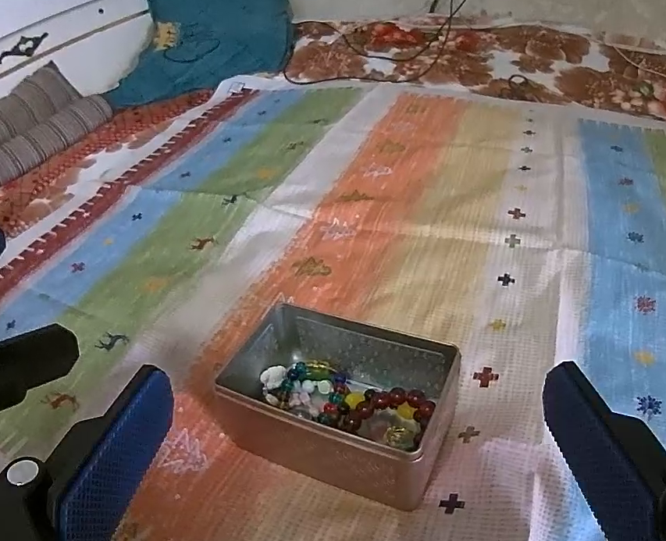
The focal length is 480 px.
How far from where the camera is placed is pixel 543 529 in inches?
9.72

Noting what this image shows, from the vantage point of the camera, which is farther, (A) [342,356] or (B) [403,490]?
(A) [342,356]

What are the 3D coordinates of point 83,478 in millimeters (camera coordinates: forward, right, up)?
(74, -46, -38)

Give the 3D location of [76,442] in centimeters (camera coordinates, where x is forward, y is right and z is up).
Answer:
(8.2, -5.2, -3.5)

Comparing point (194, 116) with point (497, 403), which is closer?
point (497, 403)

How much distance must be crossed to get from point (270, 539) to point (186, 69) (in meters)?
0.968

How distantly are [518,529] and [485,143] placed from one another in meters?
0.540

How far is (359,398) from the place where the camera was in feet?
1.122

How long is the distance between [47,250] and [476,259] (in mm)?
527

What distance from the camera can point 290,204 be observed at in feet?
1.892

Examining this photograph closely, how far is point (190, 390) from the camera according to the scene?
14.45 inches

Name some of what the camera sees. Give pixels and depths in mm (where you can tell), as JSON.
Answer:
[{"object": "dark red bead bracelet", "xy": [387, 404]}, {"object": "striped cloth", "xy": [602, 240], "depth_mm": 457}, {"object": "small metal tin", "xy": [321, 455], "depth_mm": 279}]

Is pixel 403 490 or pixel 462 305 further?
pixel 462 305

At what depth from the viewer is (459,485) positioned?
0.283 meters

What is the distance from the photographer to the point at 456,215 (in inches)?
20.61

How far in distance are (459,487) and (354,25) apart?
110.3 cm

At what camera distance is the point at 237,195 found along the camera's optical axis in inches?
23.85

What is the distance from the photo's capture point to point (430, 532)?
0.855 feet
